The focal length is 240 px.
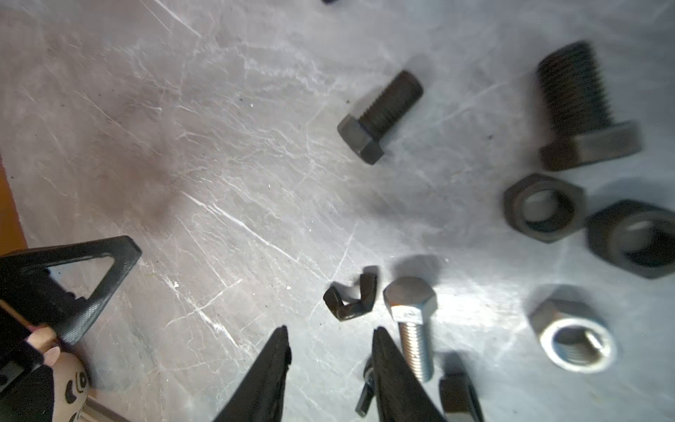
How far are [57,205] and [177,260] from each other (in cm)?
25.1

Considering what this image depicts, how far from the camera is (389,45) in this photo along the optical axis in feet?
0.391

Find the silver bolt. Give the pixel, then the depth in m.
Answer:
(410, 321), 0.114 m

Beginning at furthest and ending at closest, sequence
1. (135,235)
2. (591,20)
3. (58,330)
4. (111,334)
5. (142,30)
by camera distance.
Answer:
(111,334)
(135,235)
(142,30)
(58,330)
(591,20)

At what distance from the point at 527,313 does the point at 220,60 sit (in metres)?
0.229

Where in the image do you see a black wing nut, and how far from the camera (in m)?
[349, 311], 0.138 m

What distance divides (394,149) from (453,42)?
51 millimetres

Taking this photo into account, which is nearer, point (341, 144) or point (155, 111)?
point (341, 144)

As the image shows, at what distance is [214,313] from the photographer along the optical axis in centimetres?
21.4

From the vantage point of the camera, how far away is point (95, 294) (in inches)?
6.07

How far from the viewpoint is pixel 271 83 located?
0.151 metres

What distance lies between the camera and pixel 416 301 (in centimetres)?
11.3

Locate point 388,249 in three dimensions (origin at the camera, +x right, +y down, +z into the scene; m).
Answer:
(0.033, 0.024, 0.136)

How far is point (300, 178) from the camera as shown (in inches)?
6.06

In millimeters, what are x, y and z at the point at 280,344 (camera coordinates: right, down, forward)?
(-17, 45, 82)

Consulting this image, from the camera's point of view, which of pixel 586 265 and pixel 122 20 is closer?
pixel 586 265

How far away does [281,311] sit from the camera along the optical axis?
0.589 feet

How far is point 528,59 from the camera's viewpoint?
9.8 centimetres

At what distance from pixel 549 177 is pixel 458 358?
0.097m
